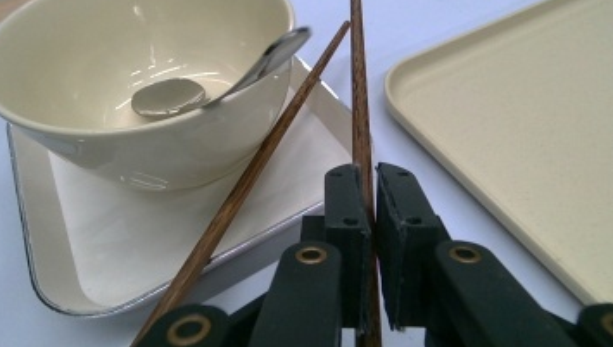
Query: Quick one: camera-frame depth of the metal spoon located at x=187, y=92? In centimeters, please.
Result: 20.4 cm
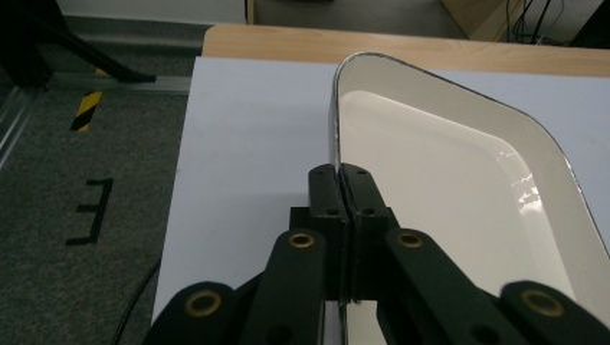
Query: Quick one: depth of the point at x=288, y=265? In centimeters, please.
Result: 6.3 cm
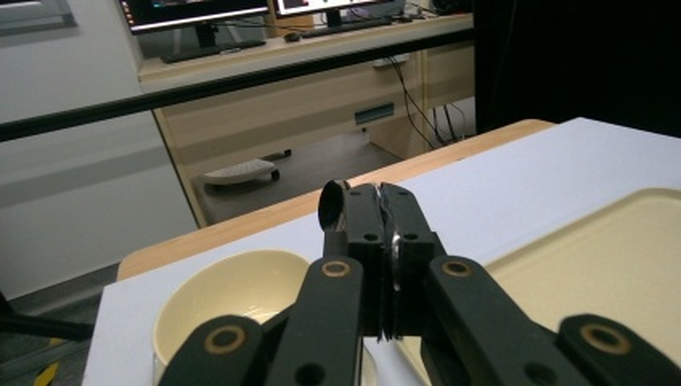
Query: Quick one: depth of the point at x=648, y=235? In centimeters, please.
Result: 34.6 cm
